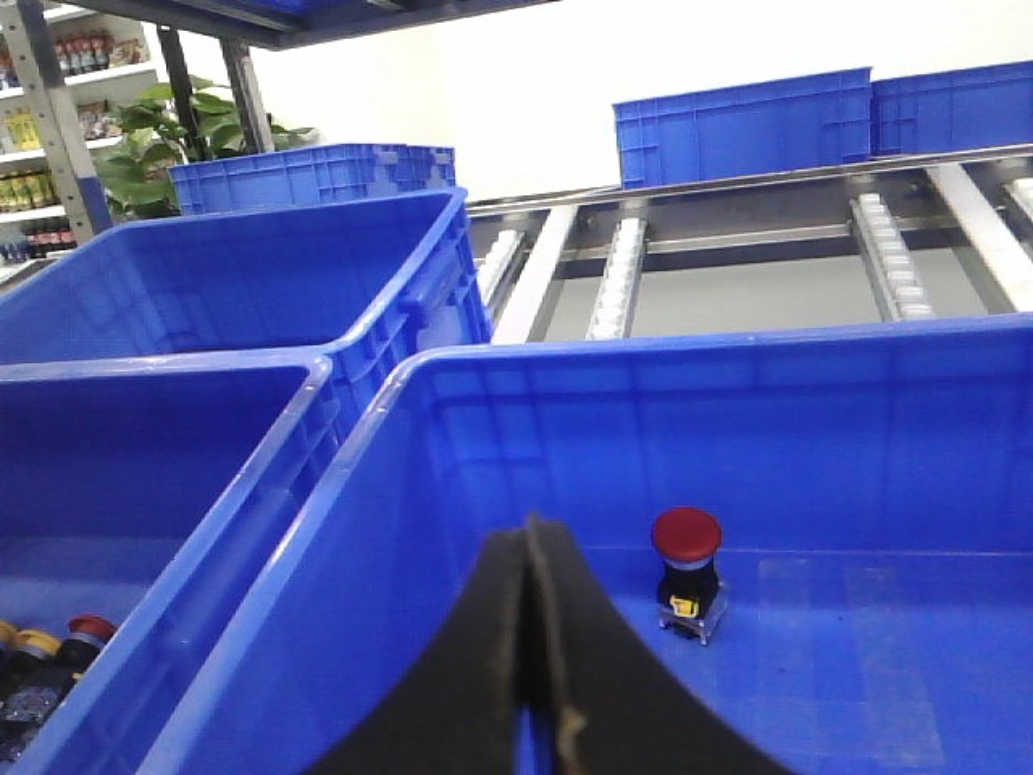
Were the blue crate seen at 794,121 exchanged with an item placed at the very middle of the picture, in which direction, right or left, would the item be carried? right
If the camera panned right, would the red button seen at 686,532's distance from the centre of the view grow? no
